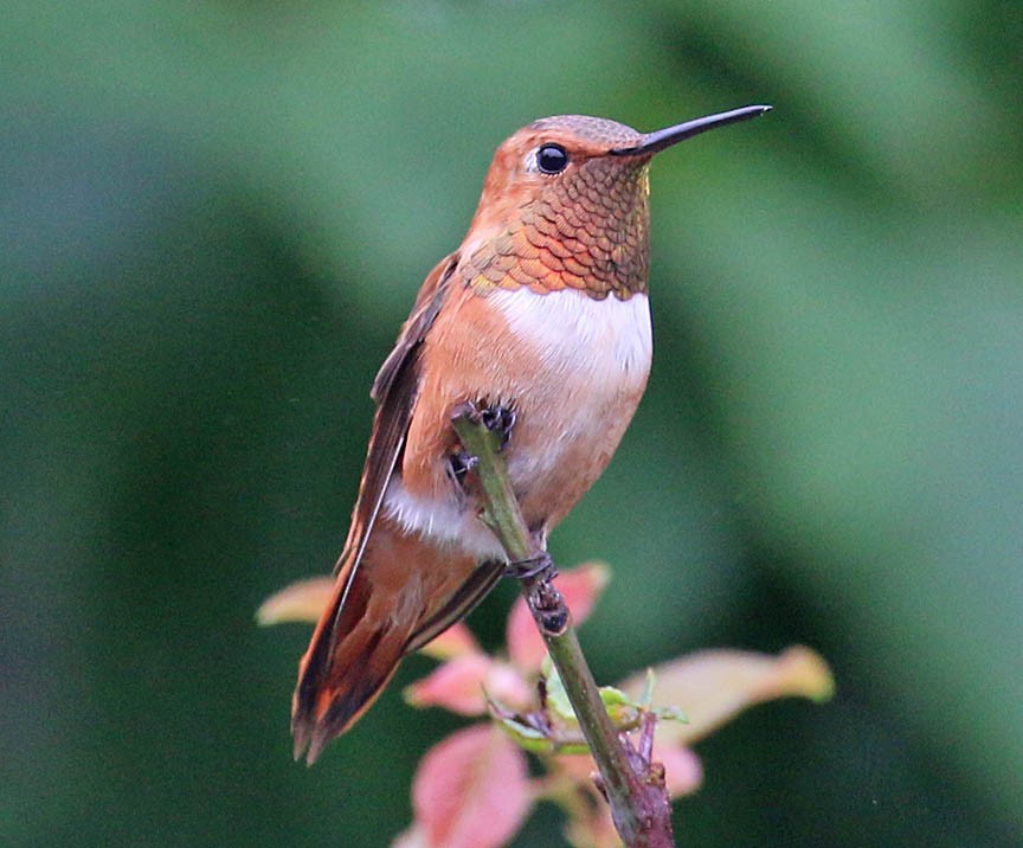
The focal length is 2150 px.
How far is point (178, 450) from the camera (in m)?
0.316
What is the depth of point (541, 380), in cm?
22.1
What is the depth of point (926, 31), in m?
0.308
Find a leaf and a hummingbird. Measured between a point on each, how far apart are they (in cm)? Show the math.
Leaf: pixel (732, 686), depth ≈ 22.0 cm
Hummingbird: pixel (519, 376), depth ≈ 22.2 cm
Offset in the image plane ≈ 3.8 cm
Depth offset = 22.2 − 22.0 = 0.2 cm
Distance = √(offset in the image plane² + depth offset²) = √(3.8² + 0.2²) = 3.8 cm
